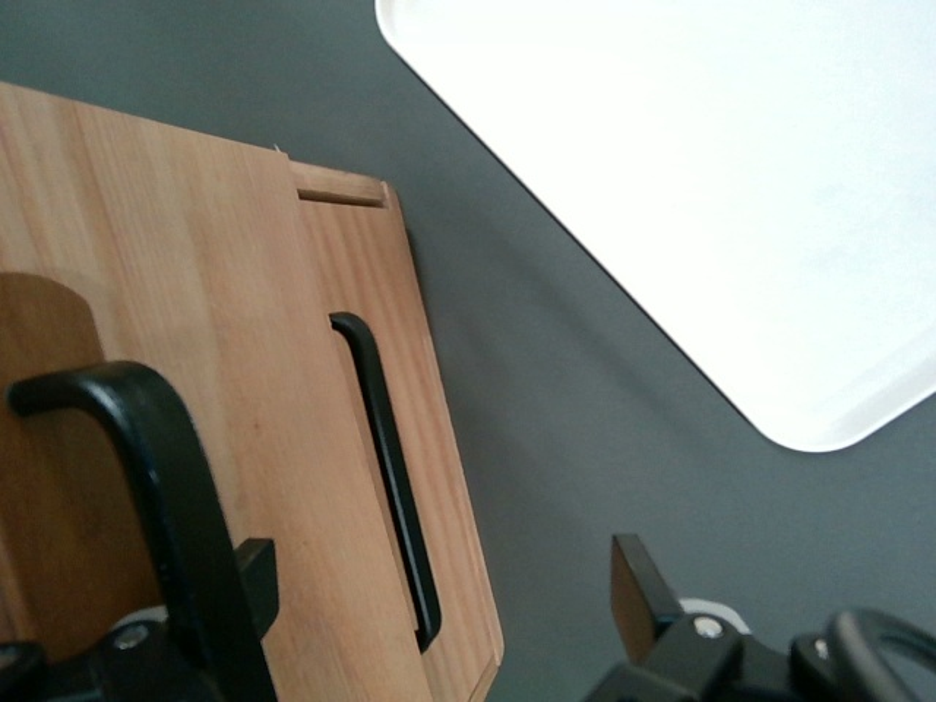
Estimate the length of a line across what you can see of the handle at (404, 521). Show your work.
True span ≈ 16.2 cm
Opposite edges: (348, 313), (435, 635)
Span in the image = sqrt((435 - 348)^2 + (635 - 313)^2) = 334 px
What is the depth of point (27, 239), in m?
0.123
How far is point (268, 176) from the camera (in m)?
0.199
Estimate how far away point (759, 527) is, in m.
0.324
